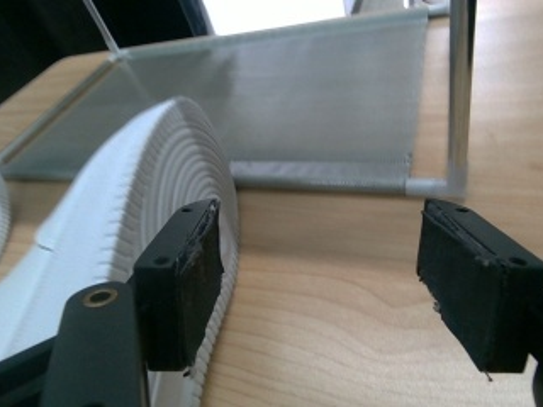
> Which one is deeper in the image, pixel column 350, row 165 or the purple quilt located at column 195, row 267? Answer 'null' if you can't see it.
null
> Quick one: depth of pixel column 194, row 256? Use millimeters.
76 mm
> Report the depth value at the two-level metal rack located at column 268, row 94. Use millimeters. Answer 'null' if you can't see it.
366 mm
